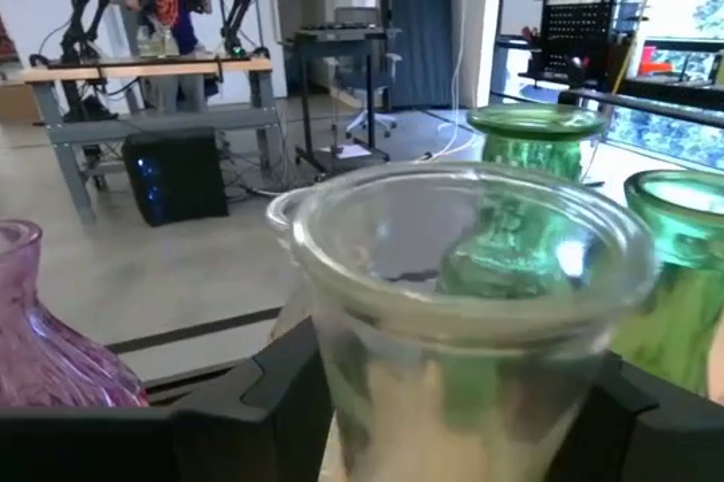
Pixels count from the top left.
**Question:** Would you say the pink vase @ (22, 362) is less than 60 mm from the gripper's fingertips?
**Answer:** no

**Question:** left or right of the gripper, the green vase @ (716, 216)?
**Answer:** right

